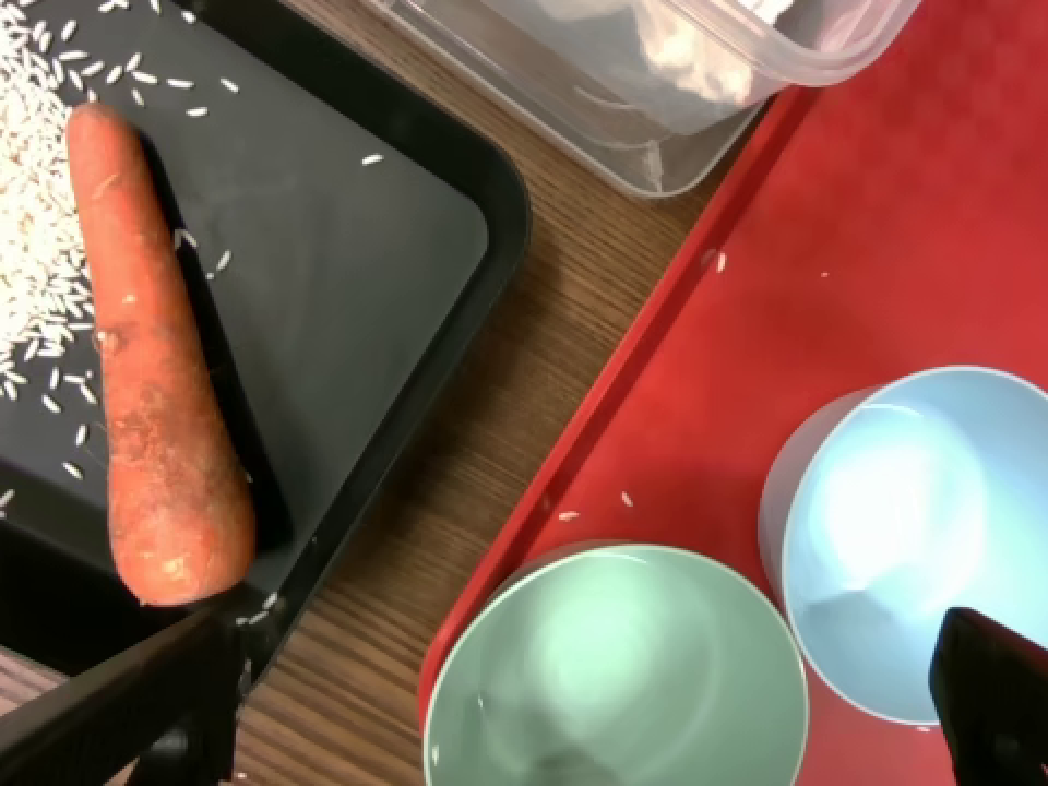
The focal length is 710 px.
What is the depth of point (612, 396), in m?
0.248
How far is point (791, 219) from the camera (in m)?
0.262
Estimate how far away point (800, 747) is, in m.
0.224
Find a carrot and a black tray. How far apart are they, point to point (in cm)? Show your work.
Carrot: pixel (153, 374), depth ≈ 20.2 cm
Black tray: pixel (367, 260), depth ≈ 23.5 cm
Difference in the image plane ≈ 6.4 cm
Depth difference = 23.5 - 20.2 = 3.3 cm
Total distance = sqrt(difference in the image plane^2 + depth difference^2) = sqrt(6.4^2 + 3.3^2) = 7.2 cm
